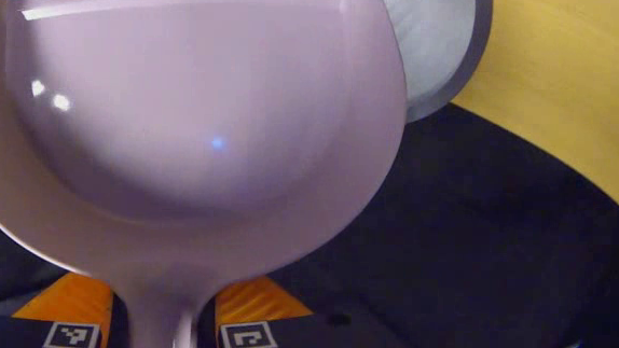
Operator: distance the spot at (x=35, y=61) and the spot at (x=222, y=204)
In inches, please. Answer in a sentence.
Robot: The distance from the spot at (x=35, y=61) to the spot at (x=222, y=204) is 4in.
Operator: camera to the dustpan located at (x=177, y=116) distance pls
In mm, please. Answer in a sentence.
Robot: The camera sees the dustpan located at (x=177, y=116) at a depth of 116mm.
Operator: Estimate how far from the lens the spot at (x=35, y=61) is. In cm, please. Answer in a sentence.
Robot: The range from the camera to the spot at (x=35, y=61) is 9cm.
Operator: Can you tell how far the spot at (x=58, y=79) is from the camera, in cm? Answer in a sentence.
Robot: The spot at (x=58, y=79) is at a depth of 10cm.
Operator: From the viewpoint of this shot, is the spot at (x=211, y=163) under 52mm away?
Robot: No
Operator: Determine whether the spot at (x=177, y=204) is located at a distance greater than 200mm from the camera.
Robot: No
